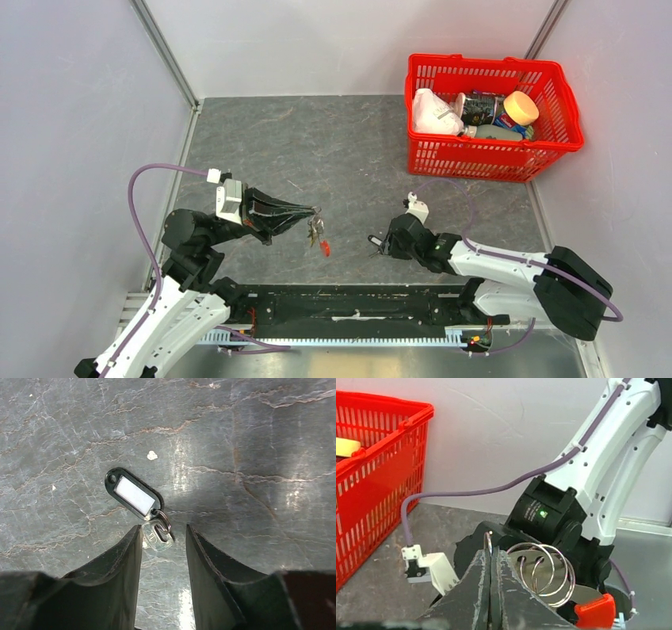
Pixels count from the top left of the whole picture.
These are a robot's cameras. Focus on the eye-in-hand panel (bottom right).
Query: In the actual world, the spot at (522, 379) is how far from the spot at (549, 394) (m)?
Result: Estimated: 0.07 m.
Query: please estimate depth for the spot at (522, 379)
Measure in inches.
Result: 30 in from the camera.
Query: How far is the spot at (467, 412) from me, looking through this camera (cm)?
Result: Looks like 82 cm.
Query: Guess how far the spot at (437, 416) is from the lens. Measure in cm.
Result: Its depth is about 84 cm.
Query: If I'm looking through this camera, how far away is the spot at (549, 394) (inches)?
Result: Looks like 30 in.
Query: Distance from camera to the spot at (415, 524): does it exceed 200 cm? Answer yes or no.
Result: No
